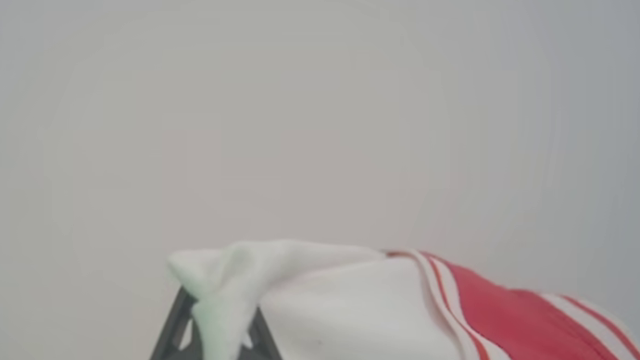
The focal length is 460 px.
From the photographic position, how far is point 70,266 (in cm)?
23.3

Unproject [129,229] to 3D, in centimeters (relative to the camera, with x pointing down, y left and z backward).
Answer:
(2.8, 11.0, -24.9)

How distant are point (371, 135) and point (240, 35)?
4.15 inches

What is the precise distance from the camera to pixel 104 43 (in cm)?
24.3

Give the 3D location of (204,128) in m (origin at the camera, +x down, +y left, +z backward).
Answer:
(-0.032, 0.069, -0.267)

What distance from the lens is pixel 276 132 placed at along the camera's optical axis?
0.286 m

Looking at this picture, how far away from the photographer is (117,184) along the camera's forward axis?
247mm

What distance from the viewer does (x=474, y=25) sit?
338mm

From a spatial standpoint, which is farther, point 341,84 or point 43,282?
point 341,84

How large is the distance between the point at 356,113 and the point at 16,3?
0.210m

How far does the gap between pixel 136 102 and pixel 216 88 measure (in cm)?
4.8

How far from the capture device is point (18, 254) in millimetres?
222

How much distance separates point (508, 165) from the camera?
1.147 ft

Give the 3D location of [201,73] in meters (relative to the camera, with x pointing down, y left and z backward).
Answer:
(-0.064, 0.070, -0.267)

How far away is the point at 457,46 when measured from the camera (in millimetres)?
334

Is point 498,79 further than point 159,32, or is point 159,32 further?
point 498,79

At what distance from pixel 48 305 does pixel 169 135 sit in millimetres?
120

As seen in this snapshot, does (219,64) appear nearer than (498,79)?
Yes

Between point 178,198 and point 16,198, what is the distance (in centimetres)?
9.1

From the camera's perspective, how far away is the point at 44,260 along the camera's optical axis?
228 mm

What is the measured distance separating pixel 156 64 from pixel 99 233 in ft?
0.342
